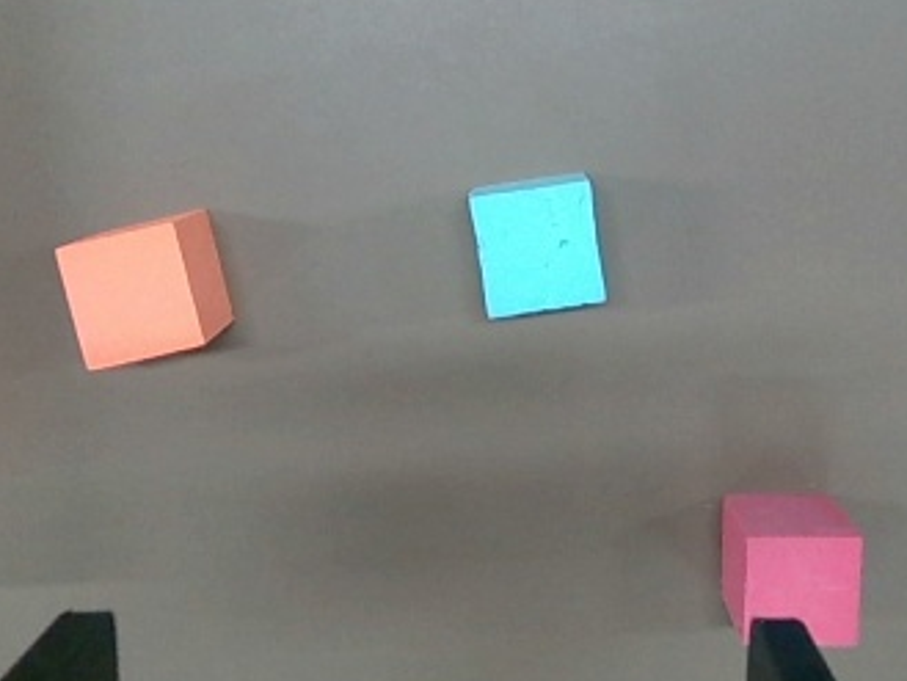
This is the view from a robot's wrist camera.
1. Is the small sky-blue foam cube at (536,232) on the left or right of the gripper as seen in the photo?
right
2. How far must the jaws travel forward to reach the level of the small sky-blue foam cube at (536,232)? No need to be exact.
35 cm
